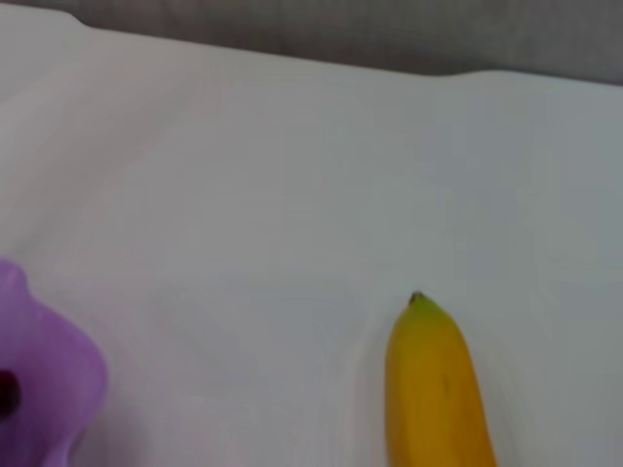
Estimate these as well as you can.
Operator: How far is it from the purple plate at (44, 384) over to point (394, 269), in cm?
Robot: About 17.5 cm.
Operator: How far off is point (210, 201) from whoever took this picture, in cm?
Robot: About 35.7 cm.
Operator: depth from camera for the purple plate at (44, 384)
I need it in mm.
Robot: About 261 mm.
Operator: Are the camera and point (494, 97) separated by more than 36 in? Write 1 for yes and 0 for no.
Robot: 0
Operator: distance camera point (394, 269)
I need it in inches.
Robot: About 12.3 in.
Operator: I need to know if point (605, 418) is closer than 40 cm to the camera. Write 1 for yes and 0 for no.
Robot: 1
